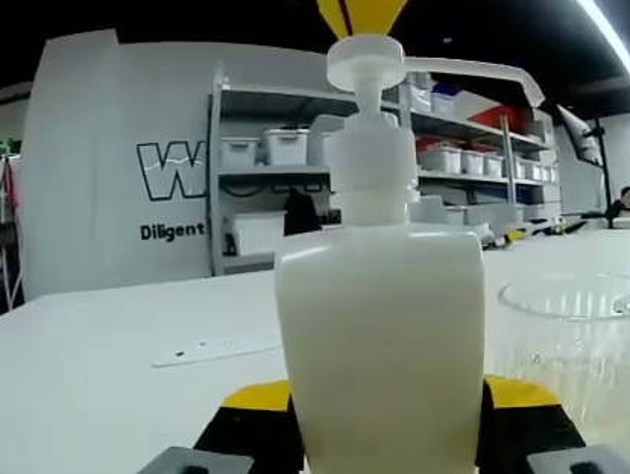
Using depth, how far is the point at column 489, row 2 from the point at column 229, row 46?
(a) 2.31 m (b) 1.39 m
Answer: a
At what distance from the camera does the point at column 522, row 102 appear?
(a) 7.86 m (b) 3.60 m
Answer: b
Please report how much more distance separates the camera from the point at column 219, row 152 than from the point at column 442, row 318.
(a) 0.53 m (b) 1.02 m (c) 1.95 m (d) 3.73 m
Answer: c
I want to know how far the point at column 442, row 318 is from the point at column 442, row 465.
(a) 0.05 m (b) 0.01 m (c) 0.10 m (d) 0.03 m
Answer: a
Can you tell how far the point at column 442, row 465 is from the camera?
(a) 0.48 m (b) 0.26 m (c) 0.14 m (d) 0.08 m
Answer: d
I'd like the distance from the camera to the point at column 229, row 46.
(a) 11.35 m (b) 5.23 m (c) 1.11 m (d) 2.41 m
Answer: d
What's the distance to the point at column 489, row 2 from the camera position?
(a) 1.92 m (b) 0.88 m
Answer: a
